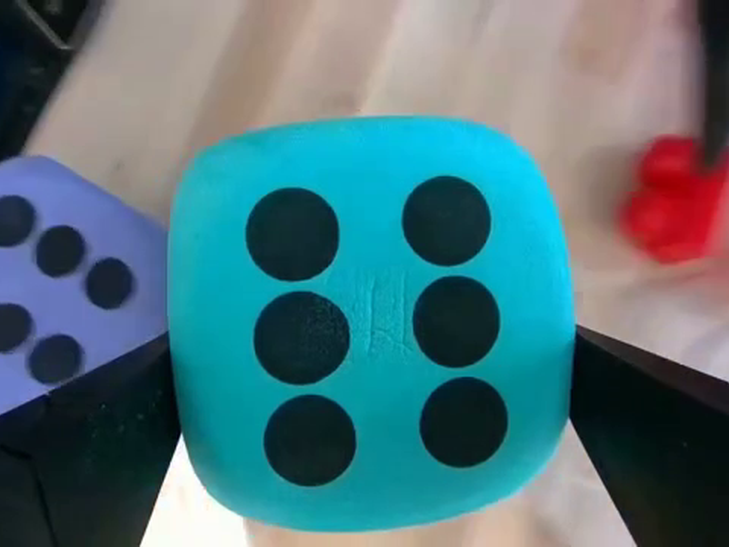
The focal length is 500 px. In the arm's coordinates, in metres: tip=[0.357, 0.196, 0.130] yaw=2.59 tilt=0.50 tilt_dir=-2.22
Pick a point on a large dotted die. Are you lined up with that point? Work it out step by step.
Large dotted die: at (372, 295)
Where the gripper would land: (385, 355)
Offset right in the picture ≈ -0.005 m
Offset up in the picture ≈ 0.011 m
Picture right, in the arm's axes = (cos(yaw), sin(yaw)) = (cos(2.59), sin(2.59)) = (-0.852, 0.524)
Picture up, in the arm's axes = (-sin(yaw), cos(yaw)) = (-0.524, -0.852)
Move = offset right × picture right + offset up × picture up = -0.005 × (-0.852, 0.524) + 0.011 × (-0.524, -0.852) = (-0.002, -0.012) m
New position = tip + move = (0.357, 0.196) + (-0.002, -0.012) = (0.355, 0.184) m
Length of the move = √((-0.002)² + (-0.012)²) = 0.012 m
Lined up (within 0.02 m)? 0.012 < 0.02, so yes
